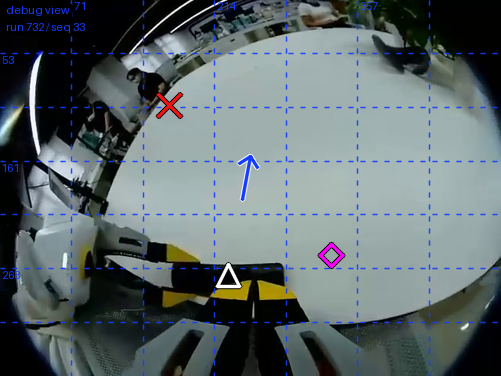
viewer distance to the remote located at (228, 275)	16.4 centimeters
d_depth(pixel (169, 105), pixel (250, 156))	35.5 centimeters
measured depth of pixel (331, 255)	14.0 centimeters
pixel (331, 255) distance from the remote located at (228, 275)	10.7 centimeters
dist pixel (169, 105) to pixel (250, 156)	63.4 centimeters
